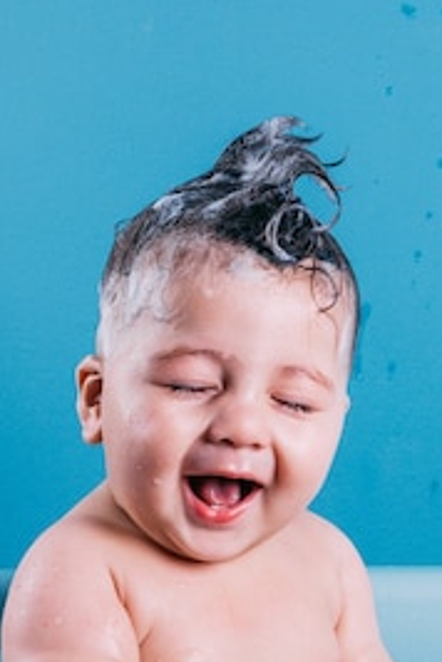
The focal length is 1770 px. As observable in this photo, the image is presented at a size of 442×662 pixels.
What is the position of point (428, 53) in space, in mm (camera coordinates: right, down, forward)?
(169, -227, 1457)

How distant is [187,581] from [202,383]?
0.14 metres

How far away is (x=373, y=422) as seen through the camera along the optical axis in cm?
146

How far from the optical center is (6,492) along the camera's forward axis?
1.48 meters

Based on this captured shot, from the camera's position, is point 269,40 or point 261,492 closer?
point 261,492

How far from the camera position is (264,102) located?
146 cm

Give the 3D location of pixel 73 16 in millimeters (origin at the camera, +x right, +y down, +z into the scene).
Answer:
(-122, -260, 1472)

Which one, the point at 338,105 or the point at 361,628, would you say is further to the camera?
the point at 338,105

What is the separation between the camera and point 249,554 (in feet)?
3.72

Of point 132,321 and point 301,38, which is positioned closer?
point 132,321

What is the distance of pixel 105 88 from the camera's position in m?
1.47

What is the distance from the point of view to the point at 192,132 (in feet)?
4.82

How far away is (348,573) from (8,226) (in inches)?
17.9

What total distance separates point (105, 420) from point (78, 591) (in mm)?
107

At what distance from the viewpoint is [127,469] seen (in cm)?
105

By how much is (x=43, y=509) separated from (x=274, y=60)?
0.42m

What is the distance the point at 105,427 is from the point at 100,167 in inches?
17.3

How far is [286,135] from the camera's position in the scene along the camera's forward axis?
1183 millimetres

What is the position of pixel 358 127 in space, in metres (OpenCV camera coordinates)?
(0.11, -0.17, 1.46)

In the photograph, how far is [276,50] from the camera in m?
1.46

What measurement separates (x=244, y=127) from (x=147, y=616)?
1.74 feet
